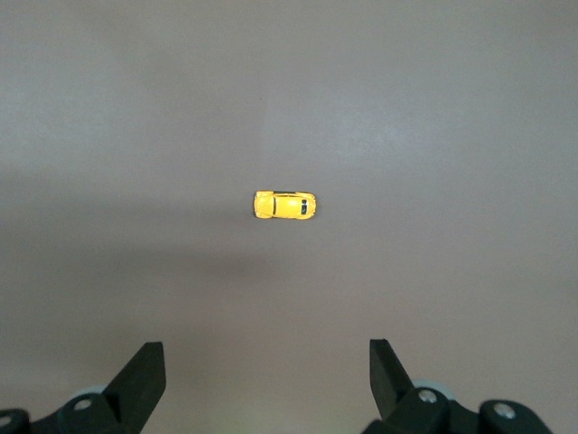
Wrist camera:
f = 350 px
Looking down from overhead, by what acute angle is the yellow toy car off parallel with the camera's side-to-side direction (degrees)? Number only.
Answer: 2
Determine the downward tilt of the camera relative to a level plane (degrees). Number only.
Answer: 82
